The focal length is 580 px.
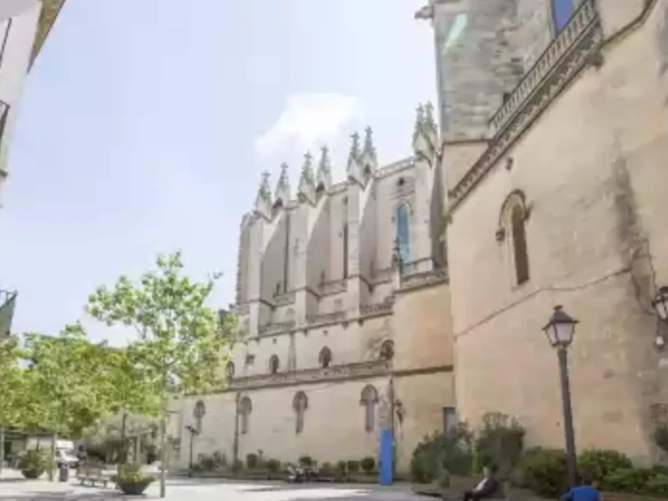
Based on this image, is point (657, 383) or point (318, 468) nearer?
point (657, 383)

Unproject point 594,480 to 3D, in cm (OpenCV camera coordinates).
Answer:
(413, 364, 917)

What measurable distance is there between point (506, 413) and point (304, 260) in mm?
29570

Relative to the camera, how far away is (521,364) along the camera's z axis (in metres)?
12.9

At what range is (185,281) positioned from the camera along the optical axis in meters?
18.8

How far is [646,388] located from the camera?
924cm

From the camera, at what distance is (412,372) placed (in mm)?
26375

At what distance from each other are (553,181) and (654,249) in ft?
10.4

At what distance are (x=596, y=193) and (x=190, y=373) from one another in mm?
13078

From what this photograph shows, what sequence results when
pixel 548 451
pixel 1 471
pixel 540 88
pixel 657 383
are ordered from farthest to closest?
pixel 1 471 → pixel 540 88 → pixel 548 451 → pixel 657 383

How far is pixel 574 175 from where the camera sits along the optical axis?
11528 millimetres

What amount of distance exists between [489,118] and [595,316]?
9.82 m

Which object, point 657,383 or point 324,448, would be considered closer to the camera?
point 657,383

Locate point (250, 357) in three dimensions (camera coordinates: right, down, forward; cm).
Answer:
(-598, 771, 4126)

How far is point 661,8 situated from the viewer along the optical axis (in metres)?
9.73

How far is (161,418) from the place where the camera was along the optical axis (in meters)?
18.1

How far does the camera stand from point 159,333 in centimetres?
1805

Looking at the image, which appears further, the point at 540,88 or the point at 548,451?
the point at 540,88

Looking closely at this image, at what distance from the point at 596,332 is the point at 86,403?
76.2 feet

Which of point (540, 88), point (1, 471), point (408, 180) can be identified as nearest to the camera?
point (540, 88)

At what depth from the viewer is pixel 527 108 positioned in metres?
13.6

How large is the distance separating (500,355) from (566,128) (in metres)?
5.55

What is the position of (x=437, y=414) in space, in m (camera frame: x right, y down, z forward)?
(4.55, 7.21, 25.33)
